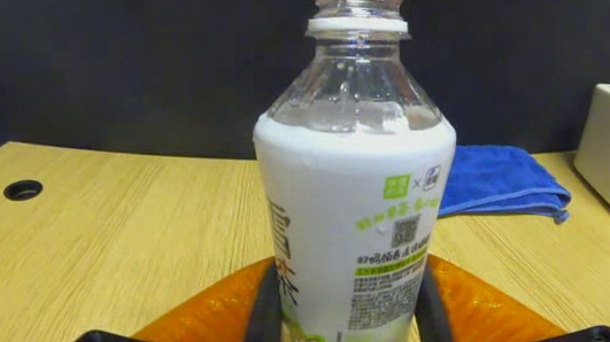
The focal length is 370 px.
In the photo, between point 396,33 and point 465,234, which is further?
point 465,234

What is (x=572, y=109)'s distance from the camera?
531 mm

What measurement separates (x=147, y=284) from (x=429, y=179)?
0.296m

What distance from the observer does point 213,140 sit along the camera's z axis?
0.594 meters

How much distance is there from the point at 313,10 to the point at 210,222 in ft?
1.132

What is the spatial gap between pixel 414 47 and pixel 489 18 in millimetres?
130

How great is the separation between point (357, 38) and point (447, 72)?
0.472 metres

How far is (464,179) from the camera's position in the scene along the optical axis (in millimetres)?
464

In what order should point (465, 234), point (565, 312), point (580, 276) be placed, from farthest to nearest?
1. point (465, 234)
2. point (580, 276)
3. point (565, 312)

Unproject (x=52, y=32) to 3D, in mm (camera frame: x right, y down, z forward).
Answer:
(-447, -236, 482)

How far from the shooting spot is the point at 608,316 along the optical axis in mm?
233

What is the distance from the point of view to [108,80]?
0.532 m

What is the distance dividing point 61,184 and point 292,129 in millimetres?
484

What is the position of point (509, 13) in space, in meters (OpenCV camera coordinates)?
(0.305, -0.257, 0.437)

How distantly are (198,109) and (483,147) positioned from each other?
463mm

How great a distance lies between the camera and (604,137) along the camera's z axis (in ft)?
1.420

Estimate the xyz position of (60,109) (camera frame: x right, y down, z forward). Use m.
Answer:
(-0.454, -0.100, 0.561)

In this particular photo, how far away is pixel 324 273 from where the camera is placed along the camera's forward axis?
0.119m

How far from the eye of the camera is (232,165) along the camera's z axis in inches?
21.73

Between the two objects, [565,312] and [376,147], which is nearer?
[376,147]

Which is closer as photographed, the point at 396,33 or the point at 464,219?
the point at 396,33

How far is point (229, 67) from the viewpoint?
52.1 cm

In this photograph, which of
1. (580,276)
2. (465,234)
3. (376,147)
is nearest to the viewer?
(376,147)
